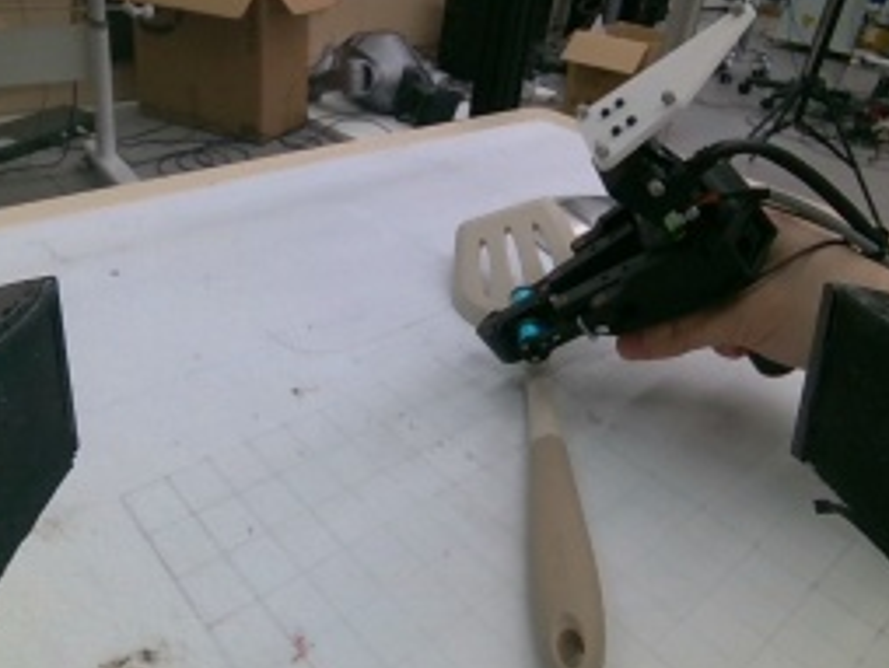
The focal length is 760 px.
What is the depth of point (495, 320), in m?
0.384
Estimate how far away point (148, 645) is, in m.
0.248
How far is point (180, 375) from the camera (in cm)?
37.5
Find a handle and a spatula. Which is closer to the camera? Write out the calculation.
Handle: pixel (561, 554), depth ≈ 27.8 cm
Spatula: pixel (512, 243), depth ≈ 52.4 cm
Comparison: 27.8 < 52.4
Closer to the camera: handle
